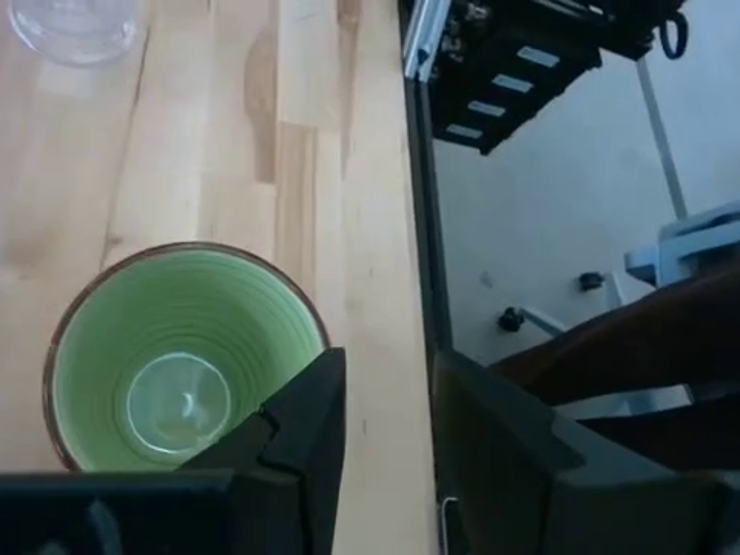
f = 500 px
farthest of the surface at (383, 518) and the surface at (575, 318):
The surface at (575, 318).
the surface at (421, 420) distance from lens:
0.295m.
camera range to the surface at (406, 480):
0.280m.
